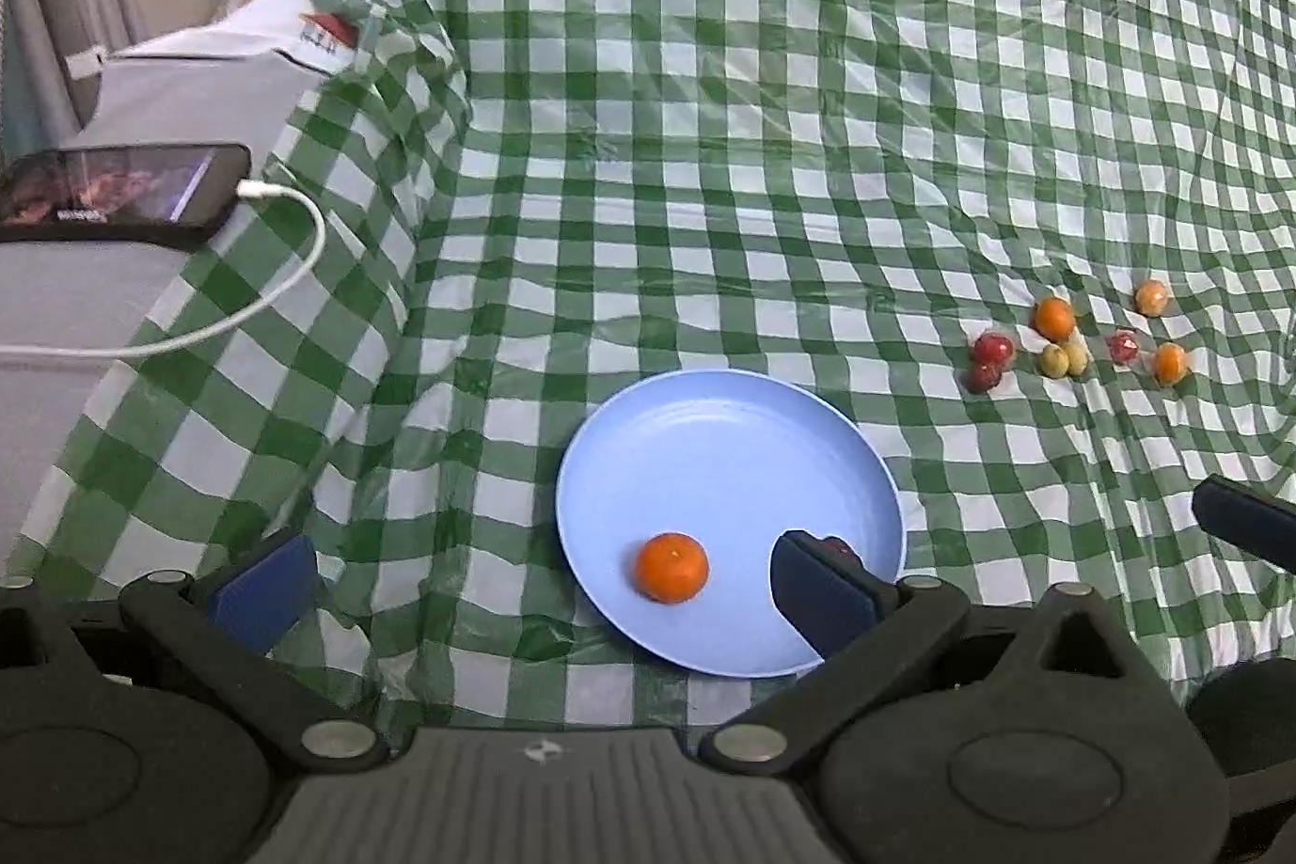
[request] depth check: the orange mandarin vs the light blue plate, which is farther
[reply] light blue plate
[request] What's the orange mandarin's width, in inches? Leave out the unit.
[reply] 1.6
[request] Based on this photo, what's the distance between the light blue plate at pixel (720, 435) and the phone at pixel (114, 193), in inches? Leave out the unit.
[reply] 14.8
